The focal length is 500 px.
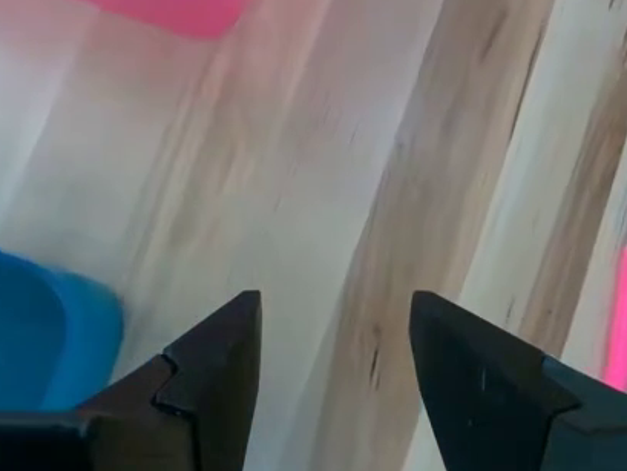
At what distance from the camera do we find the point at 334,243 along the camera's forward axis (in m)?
0.196

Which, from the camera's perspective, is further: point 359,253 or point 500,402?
point 359,253

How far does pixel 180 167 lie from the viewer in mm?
198

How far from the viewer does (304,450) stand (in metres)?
0.187

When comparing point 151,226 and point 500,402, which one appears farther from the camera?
point 151,226

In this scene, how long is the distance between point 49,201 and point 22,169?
1.8cm

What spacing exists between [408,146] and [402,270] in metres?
0.050

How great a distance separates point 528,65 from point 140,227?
17.2 centimetres

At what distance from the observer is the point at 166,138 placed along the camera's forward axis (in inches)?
7.83

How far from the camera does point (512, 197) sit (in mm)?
200

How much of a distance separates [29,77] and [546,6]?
21.8cm

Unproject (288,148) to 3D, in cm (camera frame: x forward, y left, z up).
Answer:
(20.0, 1.0, 3.5)

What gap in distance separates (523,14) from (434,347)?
0.176 metres

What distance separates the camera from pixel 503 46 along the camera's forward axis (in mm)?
208

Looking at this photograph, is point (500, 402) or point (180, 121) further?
point (180, 121)

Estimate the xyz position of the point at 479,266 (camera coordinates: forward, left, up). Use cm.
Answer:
(19.7, -6.5, -1.2)

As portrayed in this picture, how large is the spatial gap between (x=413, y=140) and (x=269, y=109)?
60 millimetres

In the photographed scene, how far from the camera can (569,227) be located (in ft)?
0.655

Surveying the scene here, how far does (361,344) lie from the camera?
0.630 feet

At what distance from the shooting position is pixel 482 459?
7.7cm

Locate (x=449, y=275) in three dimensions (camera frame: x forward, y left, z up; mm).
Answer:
(196, -53, -16)
